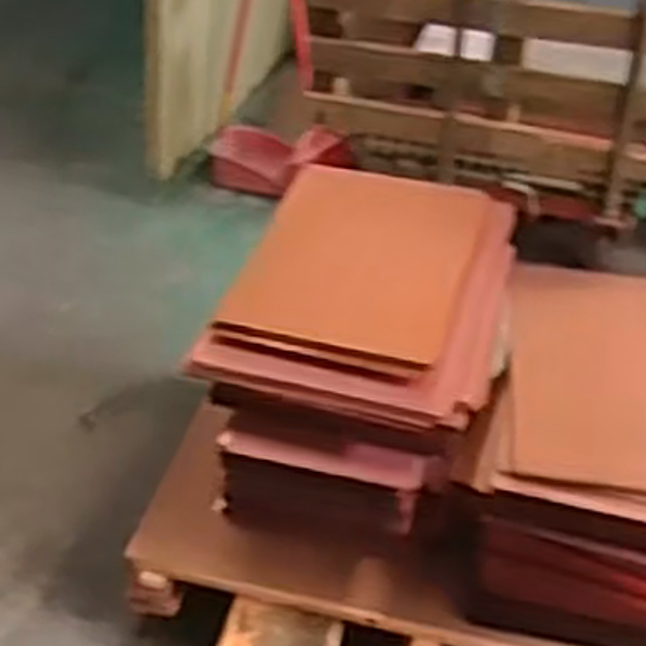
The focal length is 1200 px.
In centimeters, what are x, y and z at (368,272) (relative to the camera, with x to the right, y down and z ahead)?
(6.5, -7.3, 172.6)

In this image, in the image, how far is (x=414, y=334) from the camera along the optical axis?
1.657m

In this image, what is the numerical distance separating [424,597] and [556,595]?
191 mm

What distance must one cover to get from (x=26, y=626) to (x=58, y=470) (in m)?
0.395

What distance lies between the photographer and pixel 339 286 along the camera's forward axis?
170.4 centimetres

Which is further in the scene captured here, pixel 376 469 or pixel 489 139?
pixel 489 139

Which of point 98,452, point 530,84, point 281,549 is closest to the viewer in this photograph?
point 281,549

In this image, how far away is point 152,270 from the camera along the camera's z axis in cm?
274.6

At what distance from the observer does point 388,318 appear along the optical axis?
166.9 cm

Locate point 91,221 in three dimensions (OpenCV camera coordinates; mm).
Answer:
(-561, -247, 2886)

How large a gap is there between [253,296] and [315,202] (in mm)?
228

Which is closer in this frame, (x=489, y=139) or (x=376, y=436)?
(x=376, y=436)

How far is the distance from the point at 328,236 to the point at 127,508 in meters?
0.657

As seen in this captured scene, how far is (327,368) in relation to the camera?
1.651 metres

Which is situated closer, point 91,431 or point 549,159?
point 91,431

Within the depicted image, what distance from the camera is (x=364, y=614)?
5.792ft

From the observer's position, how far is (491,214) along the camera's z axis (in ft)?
6.297

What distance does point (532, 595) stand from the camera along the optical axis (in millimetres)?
1660

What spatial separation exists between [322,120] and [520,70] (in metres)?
0.526

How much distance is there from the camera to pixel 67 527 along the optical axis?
80.96 inches

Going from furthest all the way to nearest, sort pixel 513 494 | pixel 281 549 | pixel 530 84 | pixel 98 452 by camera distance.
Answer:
1. pixel 530 84
2. pixel 98 452
3. pixel 281 549
4. pixel 513 494

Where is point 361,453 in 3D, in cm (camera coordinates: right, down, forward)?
(5.3, 18.0, 166.1)

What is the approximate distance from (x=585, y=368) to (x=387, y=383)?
318mm
